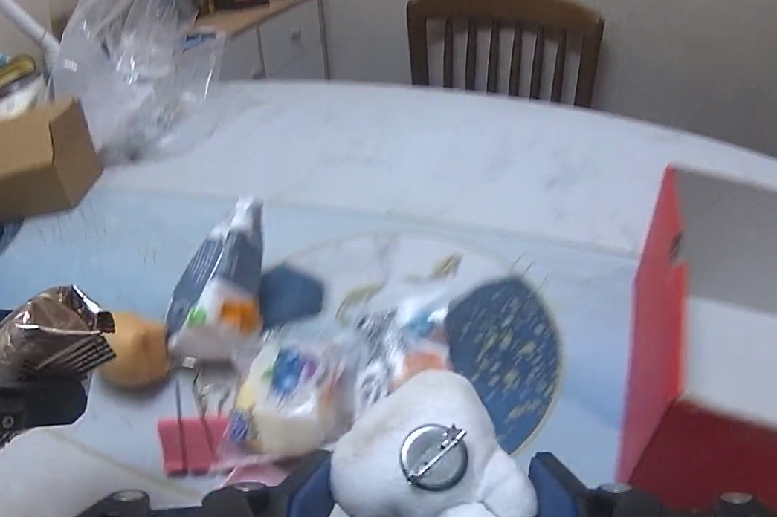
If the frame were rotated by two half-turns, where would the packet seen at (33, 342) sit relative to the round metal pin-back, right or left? Left.
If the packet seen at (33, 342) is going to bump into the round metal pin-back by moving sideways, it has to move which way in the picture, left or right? Right.
